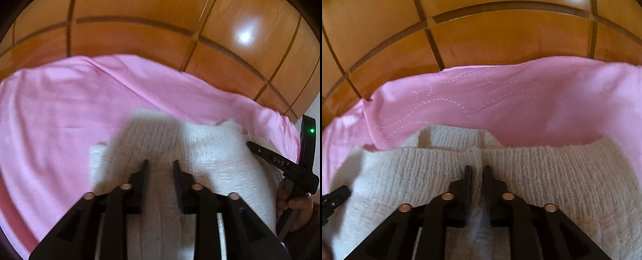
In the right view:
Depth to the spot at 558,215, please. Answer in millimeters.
The distance from the camera to the spot at 558,215 is 58 millimeters.
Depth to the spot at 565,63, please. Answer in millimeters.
The distance from the camera to the spot at 565,63 is 223 millimeters.
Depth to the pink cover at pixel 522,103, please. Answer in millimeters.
The distance from the camera to the pink cover at pixel 522,103 is 175 millimeters.
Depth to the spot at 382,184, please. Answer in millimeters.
The distance from the camera to the spot at 382,184 is 105 millimeters.
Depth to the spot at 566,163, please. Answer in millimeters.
The distance from the camera to the spot at 566,163 is 102 millimeters.
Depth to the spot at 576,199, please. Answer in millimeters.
The distance from the camera to the spot at 576,199 is 79 millimeters.
